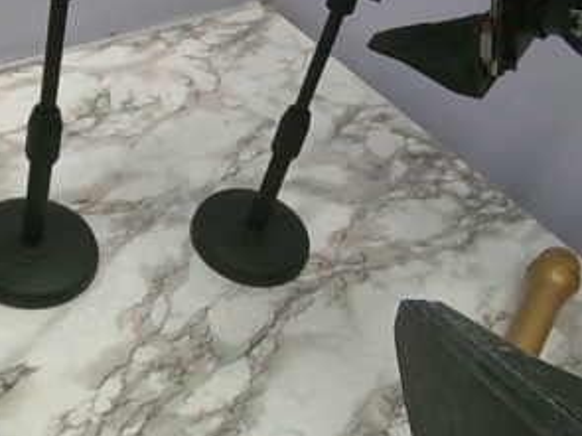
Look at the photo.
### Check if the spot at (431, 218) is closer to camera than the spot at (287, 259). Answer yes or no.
no

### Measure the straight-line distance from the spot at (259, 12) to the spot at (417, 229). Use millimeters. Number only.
391

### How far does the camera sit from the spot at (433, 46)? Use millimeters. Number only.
533

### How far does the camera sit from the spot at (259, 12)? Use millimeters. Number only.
1011

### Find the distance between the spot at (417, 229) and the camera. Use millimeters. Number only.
794

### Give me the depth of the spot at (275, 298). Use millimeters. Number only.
667

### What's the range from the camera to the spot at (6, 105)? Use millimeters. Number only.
732

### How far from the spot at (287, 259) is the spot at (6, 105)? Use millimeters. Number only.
314

